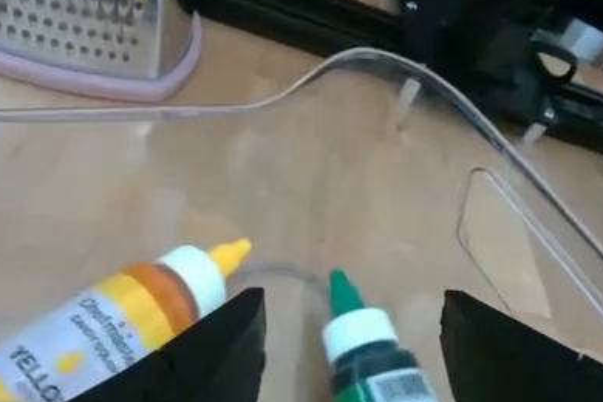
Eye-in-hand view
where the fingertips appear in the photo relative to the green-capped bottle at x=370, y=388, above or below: above
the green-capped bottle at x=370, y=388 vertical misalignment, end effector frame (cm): 5.1 down
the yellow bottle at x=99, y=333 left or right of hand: left
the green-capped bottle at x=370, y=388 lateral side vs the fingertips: right
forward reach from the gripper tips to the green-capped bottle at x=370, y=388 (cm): 3.8
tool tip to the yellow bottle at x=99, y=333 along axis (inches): 1.4
